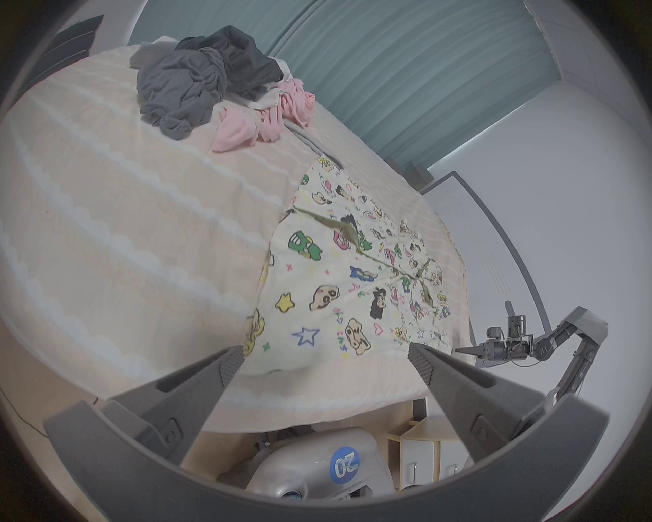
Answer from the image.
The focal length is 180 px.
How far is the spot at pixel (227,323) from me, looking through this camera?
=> 13.4 cm
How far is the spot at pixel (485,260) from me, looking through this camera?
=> 89.9 cm
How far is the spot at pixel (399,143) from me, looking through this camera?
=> 142.0 cm
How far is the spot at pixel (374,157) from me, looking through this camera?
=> 105.8 cm
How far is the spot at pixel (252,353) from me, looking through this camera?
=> 13.6 cm
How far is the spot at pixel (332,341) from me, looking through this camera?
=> 18.9 cm
